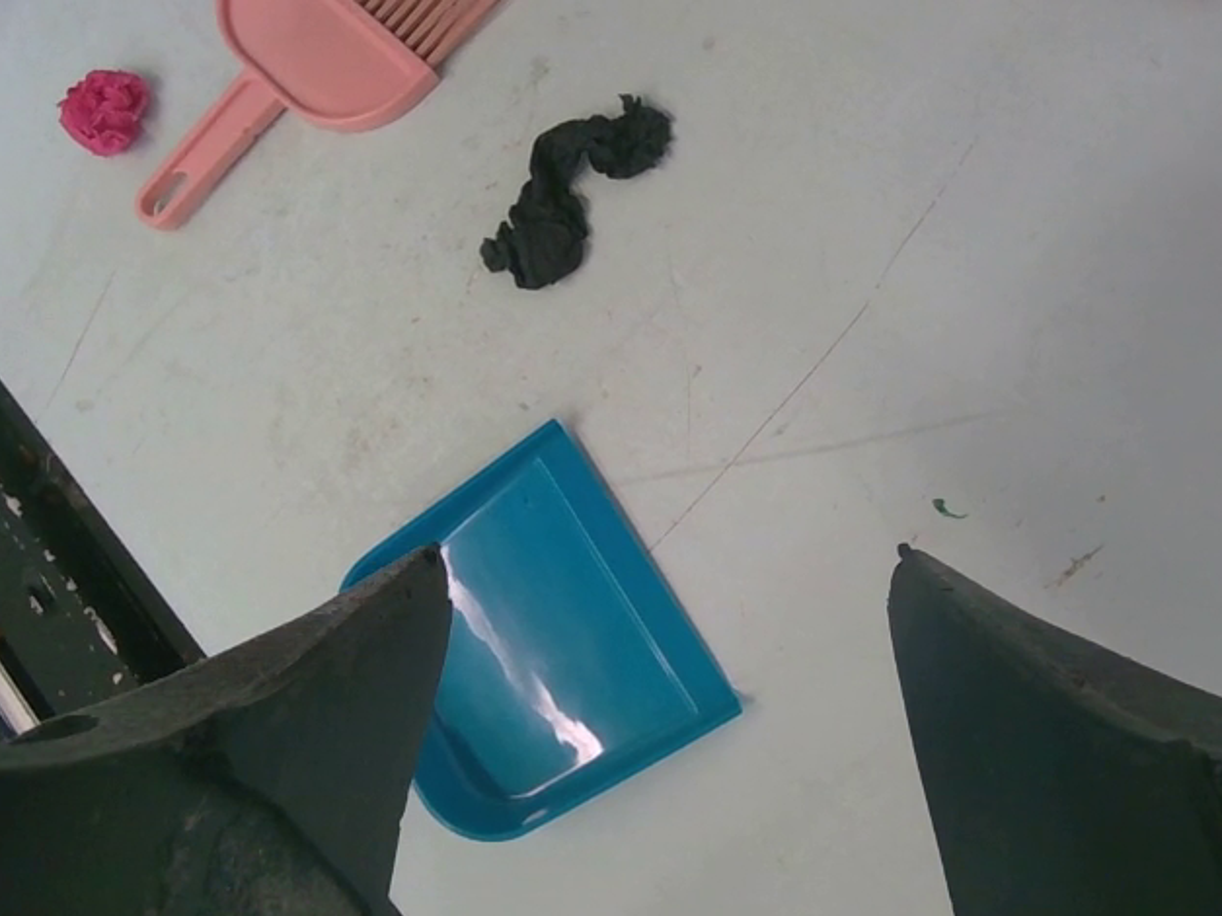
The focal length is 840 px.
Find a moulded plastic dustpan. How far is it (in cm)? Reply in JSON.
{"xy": [585, 687], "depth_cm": 31.0}
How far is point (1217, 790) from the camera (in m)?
0.060
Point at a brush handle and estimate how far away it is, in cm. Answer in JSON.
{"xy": [246, 108], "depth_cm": 36.8}
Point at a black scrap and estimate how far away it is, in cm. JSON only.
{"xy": [538, 244], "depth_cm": 32.3}
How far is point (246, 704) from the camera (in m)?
0.080
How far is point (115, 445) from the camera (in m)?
0.363
